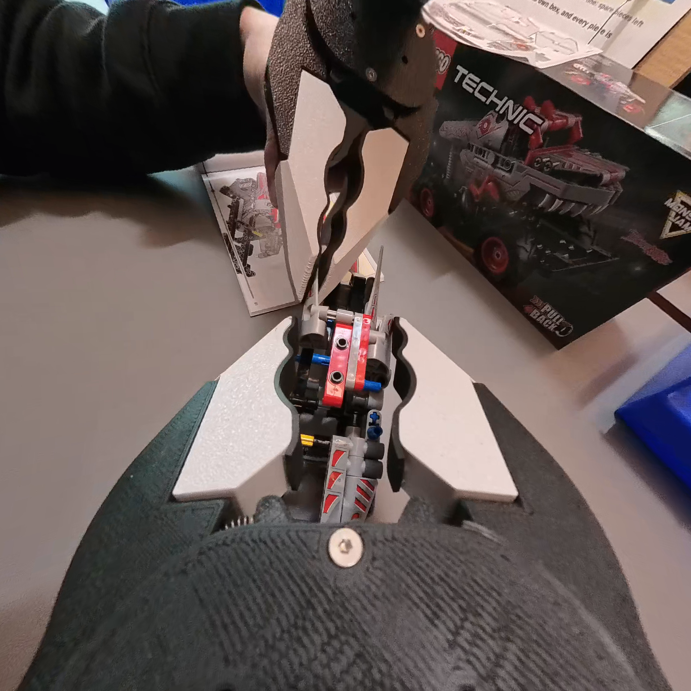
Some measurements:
**What is the Euclidean distance between the lego model seen at (345, 378) and pixel (40, 192)?
A) 582 millimetres B) 360 millimetres C) 1515 millimetres D) 939 millimetres**
B

**what is the distance from camera to pixel (247, 192) minus the distance to the lego model seen at (345, 378)
A) 288 millimetres B) 469 millimetres C) 177 millimetres D) 108 millimetres**
C

**Pixel (232, 16) or pixel (40, 192): which one is farther away from the camera?
A) pixel (40, 192) B) pixel (232, 16)**
A

**Find the depth of pixel (93, 43).
A) 320 millimetres B) 513 millimetres C) 200 millimetres**
C

**How far away from the viewer does pixel (533, 231) sit?
A) 111 millimetres B) 490 millimetres C) 234 millimetres D) 1029 millimetres**
C

**Estimate the distance between the camera and pixel (39, 56).
A) 104 millimetres B) 203 millimetres C) 53 millimetres D) 27 millimetres**
B

**Please report the distance between the lens and pixel (89, 378).
A) 367 millimetres B) 199 millimetres**
B

